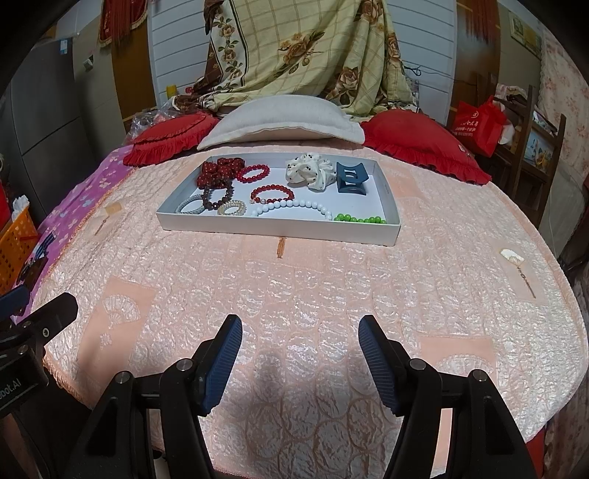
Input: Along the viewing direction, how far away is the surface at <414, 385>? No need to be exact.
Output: 6 centimetres
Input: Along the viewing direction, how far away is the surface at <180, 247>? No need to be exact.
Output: 27 centimetres
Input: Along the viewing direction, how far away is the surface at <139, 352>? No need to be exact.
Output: 17 centimetres
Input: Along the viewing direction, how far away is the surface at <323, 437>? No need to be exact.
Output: 13 centimetres
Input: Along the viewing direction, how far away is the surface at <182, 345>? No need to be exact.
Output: 18 centimetres
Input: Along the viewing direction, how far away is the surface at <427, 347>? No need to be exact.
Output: 18 centimetres
